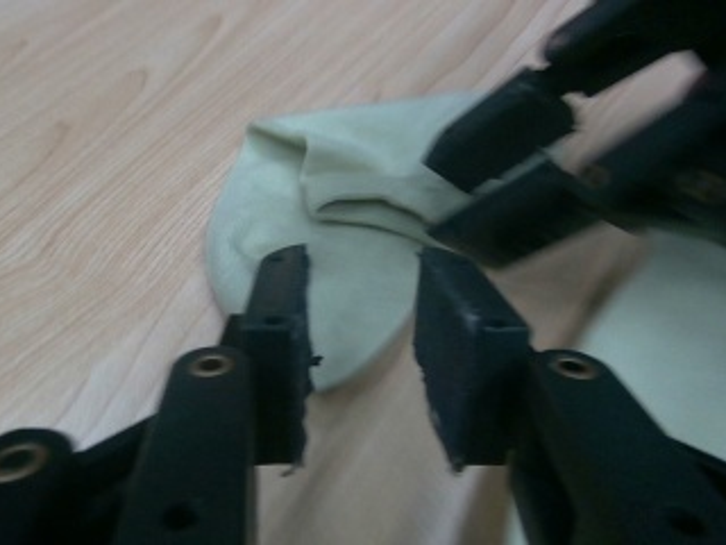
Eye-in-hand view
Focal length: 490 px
Q: Report the depth value at the spot at pixel [402, 103].
A: 20cm
Q: I need to know: is the spot at pixel [357, 455] over 9cm from the camera? Reply YES or NO.
A: YES
Q: What's the z-distance of the spot at pixel [550, 26] from the camera?
A: 24cm
Q: What is the distance between the camera and the spot at pixel [107, 89]?
A: 20cm
